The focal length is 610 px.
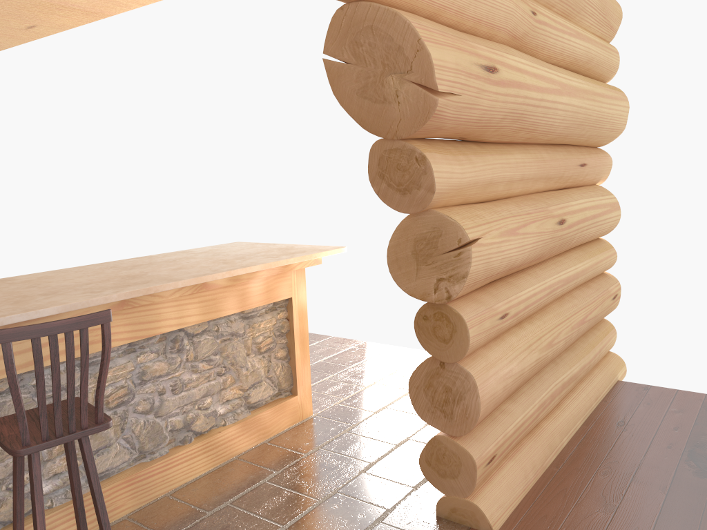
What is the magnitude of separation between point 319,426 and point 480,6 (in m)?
2.97

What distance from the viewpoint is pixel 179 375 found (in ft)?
12.1

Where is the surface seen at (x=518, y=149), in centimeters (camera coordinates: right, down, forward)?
(99, -69, 367)

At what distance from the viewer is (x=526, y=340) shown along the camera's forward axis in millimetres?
3568

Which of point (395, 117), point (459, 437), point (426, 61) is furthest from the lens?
point (459, 437)

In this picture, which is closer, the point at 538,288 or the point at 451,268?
the point at 451,268

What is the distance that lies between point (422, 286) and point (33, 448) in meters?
1.78

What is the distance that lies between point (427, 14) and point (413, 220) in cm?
92

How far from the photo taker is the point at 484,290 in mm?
3266

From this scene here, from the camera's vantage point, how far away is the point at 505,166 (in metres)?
3.39

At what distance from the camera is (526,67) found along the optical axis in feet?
10.7

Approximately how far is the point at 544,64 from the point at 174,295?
2545 millimetres

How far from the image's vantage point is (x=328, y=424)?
4.48m

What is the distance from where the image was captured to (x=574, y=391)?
14.8ft

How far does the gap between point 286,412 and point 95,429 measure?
2.10m

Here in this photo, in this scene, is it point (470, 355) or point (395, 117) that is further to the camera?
point (470, 355)

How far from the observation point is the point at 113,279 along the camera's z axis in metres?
3.56

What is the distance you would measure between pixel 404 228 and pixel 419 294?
33 cm

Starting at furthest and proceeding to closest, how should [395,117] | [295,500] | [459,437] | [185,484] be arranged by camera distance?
[185,484]
[295,500]
[459,437]
[395,117]

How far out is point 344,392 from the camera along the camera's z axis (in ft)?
16.8

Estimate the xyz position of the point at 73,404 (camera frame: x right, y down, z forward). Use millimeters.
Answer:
(-1081, 540, 2363)

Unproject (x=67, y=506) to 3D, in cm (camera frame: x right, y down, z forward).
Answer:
(-144, 122, 309)

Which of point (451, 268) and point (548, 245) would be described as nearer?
point (451, 268)
